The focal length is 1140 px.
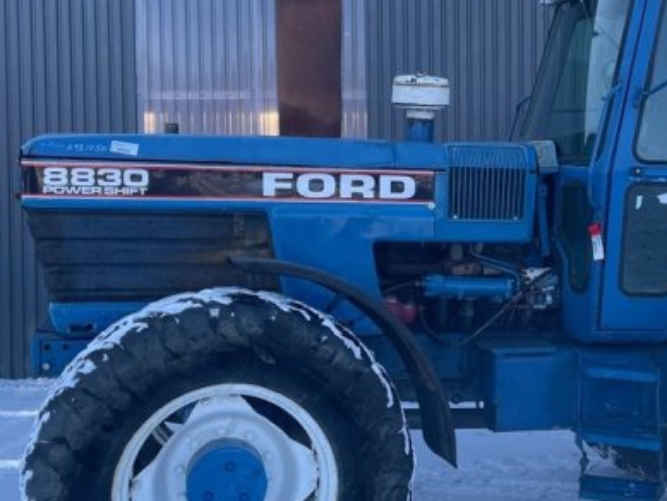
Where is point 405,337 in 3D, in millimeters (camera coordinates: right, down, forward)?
(242, 289, 3801)

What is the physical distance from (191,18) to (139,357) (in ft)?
17.5

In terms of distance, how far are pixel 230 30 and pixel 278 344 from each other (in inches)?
206

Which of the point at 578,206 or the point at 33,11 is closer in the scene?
the point at 578,206

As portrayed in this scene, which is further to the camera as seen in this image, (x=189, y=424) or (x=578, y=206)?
(x=578, y=206)

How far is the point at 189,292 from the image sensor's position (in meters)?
3.92

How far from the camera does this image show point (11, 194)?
8.42 metres

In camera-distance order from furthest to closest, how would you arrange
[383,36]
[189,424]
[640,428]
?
[383,36]
[640,428]
[189,424]

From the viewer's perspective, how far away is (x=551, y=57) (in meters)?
4.72

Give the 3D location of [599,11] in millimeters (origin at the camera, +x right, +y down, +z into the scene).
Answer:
(1033, -932, 4329)

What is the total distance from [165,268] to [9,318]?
15.5 ft

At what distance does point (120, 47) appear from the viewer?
8.36 meters

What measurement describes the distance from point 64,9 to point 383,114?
243cm

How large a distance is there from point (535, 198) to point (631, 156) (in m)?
0.43

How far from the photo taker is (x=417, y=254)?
4.37m

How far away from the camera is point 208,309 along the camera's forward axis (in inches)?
135

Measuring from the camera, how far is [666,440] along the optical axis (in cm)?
427

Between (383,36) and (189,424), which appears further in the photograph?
(383,36)

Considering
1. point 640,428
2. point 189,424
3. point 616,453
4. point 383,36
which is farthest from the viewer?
point 383,36

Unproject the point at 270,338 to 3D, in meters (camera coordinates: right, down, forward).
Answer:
(-0.19, 0.26, 3.46)

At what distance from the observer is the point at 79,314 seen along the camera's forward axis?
4127 millimetres

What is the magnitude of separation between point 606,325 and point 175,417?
5.22 ft

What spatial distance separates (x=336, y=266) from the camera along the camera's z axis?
4.12 m
